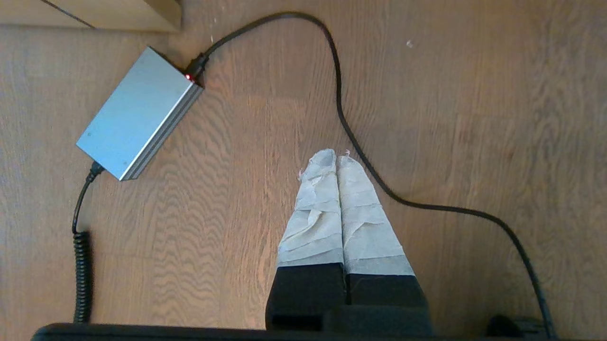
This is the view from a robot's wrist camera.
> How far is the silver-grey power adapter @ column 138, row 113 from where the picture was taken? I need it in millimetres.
About 527 mm
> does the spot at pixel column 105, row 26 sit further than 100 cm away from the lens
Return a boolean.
False
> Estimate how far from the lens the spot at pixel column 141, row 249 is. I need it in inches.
About 23.7 in
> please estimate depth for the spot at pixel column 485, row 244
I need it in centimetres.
About 57.3 cm
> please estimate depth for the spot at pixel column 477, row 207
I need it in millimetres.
About 570 mm
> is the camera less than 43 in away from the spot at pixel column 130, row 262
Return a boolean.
True
